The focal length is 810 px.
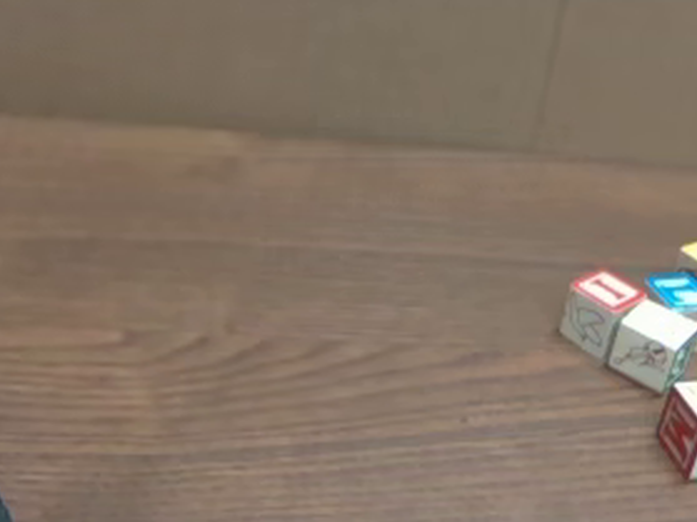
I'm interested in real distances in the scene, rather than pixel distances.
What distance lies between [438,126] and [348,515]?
37.2 cm

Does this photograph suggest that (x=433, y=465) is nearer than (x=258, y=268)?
Yes

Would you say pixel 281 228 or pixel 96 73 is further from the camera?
pixel 96 73

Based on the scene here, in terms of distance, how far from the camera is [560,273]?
0.475 m

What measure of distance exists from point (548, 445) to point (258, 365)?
13.7 centimetres

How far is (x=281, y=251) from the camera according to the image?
18.64 inches

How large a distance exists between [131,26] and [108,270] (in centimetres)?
22.4

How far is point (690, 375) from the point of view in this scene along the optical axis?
1.299 feet

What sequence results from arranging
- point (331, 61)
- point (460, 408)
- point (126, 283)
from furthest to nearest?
1. point (331, 61)
2. point (126, 283)
3. point (460, 408)

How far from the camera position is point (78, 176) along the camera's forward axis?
1.758 feet

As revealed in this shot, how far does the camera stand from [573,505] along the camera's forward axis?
321 millimetres

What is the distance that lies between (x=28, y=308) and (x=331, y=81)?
0.285 meters

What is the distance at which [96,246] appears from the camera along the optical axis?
0.465m

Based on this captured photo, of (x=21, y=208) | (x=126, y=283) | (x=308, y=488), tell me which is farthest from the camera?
(x=21, y=208)

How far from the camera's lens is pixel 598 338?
15.78 inches

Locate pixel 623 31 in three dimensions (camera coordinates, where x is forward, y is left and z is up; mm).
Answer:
(576, -202, 169)

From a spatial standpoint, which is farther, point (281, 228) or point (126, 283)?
point (281, 228)

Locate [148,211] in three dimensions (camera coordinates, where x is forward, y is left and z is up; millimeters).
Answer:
(503, 120, 30)

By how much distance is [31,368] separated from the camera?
1.230 ft

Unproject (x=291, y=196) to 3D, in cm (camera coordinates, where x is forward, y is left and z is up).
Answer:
(53.4, 3.6, 4.2)

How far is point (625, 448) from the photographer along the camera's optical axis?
1.150 ft

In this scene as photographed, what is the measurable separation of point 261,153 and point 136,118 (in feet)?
0.351

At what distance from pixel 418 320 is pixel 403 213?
0.388 feet
